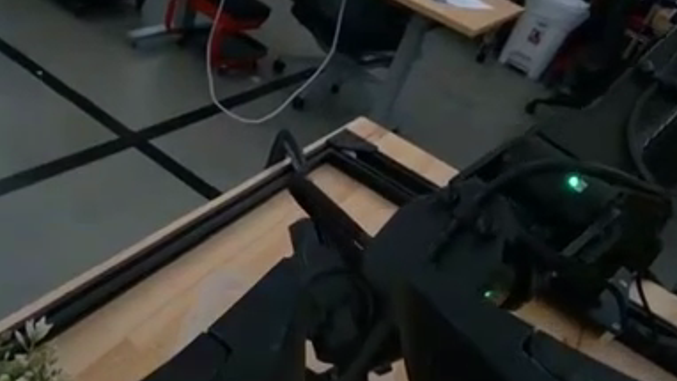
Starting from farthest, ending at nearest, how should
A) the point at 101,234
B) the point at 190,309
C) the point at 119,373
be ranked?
the point at 101,234, the point at 190,309, the point at 119,373

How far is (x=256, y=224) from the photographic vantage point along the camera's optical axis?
2.234 feet

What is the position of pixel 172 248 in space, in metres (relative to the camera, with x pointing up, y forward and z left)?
(-0.060, 0.582, 0.171)

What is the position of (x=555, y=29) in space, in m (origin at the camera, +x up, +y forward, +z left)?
(1.244, 4.530, -1.665)

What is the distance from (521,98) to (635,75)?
4.15 metres

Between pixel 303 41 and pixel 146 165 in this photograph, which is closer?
pixel 146 165

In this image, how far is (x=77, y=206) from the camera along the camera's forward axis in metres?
1.95

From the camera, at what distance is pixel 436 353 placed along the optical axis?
8.5 cm

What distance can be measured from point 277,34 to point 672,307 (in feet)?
11.09

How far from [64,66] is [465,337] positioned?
117.60 inches

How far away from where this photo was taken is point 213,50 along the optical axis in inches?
128.99

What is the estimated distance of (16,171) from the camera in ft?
6.53

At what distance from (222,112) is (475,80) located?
222.3 cm

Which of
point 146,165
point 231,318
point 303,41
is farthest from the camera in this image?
point 303,41

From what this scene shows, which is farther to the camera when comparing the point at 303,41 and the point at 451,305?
the point at 303,41

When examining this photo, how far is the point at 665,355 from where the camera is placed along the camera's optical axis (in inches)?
28.09

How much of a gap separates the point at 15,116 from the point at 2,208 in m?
0.59

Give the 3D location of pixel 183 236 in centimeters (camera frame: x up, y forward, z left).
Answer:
(-4.9, 60.3, 16.6)

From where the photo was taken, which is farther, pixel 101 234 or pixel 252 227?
pixel 101 234

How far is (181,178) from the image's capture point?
2293 millimetres

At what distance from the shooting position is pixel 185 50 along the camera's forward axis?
326.9cm

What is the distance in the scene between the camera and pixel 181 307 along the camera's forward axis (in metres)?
0.53

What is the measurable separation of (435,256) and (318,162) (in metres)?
0.57
